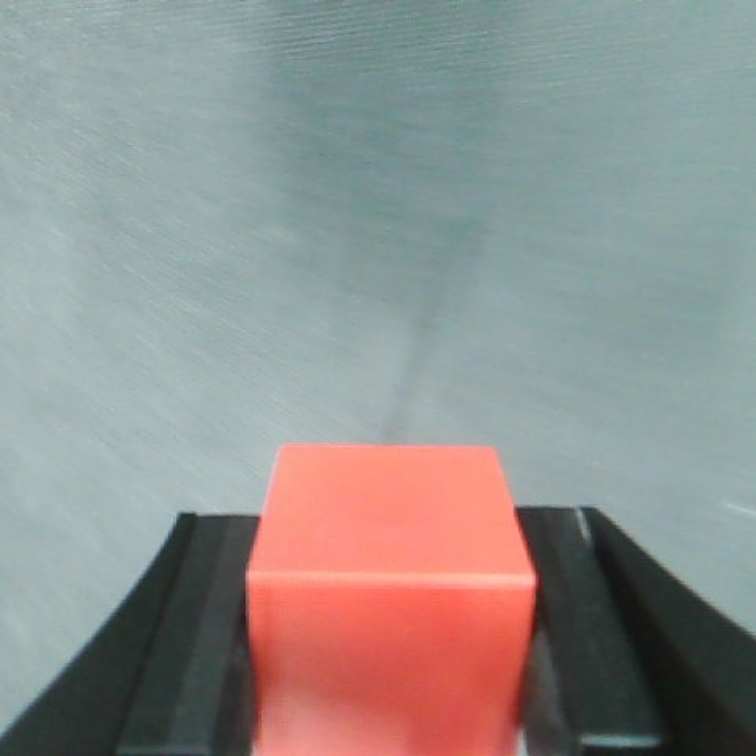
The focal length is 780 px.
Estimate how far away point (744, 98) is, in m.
0.20
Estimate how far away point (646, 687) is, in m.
0.08
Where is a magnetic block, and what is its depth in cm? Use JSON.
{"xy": [394, 575], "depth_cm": 9.1}
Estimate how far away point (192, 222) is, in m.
0.22
